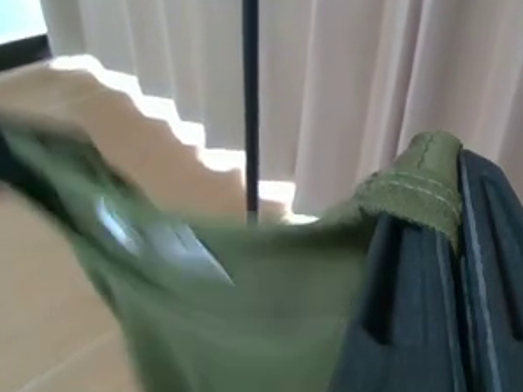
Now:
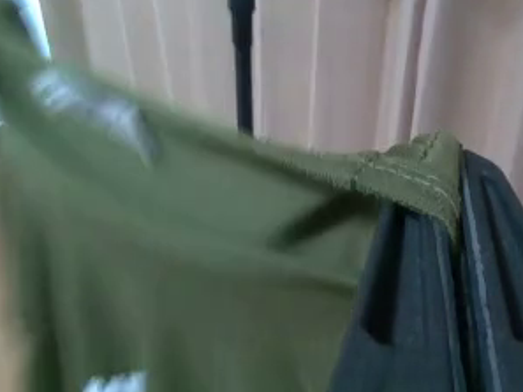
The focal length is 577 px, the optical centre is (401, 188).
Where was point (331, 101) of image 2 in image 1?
[335, 26]
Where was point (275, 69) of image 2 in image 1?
out of view
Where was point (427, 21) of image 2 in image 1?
out of view
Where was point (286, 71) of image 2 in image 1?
out of view
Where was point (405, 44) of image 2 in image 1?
out of view
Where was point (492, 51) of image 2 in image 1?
out of view
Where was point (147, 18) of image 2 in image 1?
out of view
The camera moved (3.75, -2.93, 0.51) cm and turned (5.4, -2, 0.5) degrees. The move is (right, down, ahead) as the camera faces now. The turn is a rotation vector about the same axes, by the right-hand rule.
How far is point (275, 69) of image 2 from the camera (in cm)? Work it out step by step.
Same point in image 1: out of view, so can't triangulate
Estimated depth ~ 94.3 cm
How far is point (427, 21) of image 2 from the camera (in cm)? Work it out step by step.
Same point in image 1: out of view, so can't triangulate
Estimated depth ~ 78.7 cm
